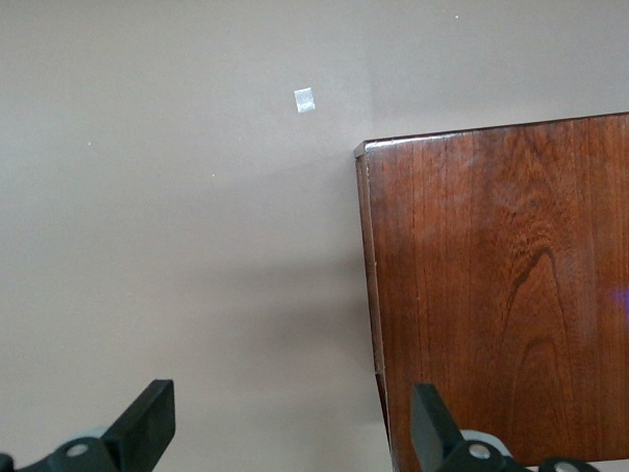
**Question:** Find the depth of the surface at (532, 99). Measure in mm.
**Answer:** Approximately 538mm

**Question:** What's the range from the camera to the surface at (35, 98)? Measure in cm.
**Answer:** Approximately 56.4cm

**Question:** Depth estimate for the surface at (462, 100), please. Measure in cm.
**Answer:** Approximately 54.2cm

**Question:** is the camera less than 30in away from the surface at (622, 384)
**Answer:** Yes

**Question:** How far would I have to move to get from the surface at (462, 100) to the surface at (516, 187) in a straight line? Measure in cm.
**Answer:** Approximately 23.2cm

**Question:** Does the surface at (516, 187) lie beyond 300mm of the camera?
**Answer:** Yes

